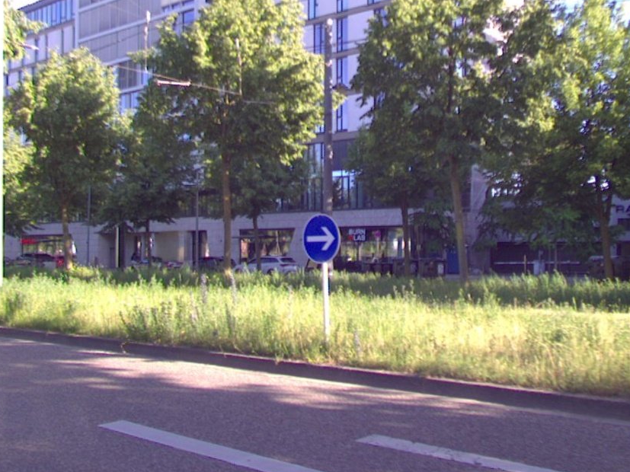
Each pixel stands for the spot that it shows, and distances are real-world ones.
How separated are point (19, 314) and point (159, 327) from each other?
3723mm

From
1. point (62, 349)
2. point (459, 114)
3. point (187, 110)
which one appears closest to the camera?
point (62, 349)

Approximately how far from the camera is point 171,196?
4774 cm

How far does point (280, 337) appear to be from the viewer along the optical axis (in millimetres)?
9491

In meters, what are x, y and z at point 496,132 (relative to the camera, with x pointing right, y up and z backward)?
(4.85, 2.68, -20.10)

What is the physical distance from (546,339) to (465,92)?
52.1 ft

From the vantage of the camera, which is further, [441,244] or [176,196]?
[441,244]

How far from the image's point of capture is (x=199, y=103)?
29682 mm

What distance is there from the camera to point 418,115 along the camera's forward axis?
74.5ft

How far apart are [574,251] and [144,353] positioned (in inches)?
1770

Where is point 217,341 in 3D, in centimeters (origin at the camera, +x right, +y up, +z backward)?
(-126, -134, -995)

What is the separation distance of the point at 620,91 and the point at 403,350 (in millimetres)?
25777

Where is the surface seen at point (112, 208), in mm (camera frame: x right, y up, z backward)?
(-12366, 1655, -46944)

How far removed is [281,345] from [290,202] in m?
35.4

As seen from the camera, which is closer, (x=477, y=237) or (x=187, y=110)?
(x=187, y=110)

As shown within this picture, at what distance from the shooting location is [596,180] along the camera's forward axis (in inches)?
1122

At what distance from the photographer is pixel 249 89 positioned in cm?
2514

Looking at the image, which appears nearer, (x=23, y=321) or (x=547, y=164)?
(x=23, y=321)

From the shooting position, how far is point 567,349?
24.5 feet

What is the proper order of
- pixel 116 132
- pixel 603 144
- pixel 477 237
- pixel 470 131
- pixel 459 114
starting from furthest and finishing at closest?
pixel 477 237, pixel 116 132, pixel 603 144, pixel 459 114, pixel 470 131

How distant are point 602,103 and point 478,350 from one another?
23588 millimetres

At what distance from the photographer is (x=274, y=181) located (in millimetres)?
41261

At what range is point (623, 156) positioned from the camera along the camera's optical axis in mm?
28092
